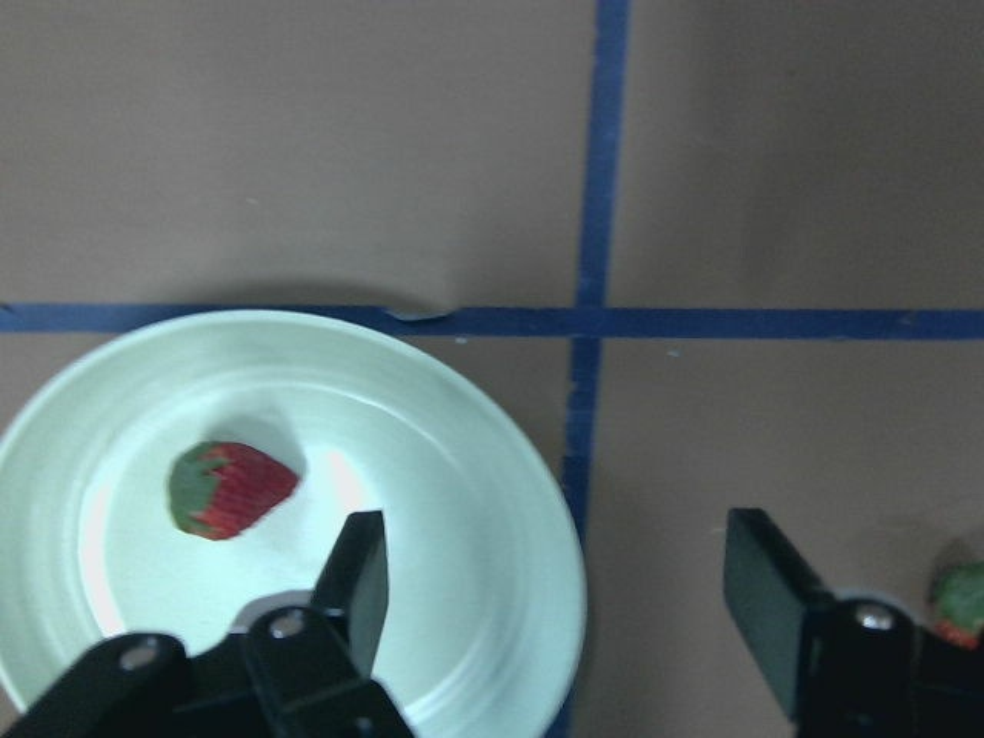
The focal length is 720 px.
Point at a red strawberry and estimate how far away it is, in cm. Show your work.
Position in the image: (223, 485)
Edge pixels: (193, 446), (253, 522)
Size in pixels = sqrt((253 - 193)**2 + (522 - 446)**2) = 97 px
True size ~ 3.0 cm
Depth = focal length * true size / size in pixels = 720 * 3.0 / 97 = 22.3 cm
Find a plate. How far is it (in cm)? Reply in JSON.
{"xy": [388, 431], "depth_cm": 23.0}
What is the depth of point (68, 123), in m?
0.211
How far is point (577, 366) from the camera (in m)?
0.229
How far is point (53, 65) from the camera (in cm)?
20.6
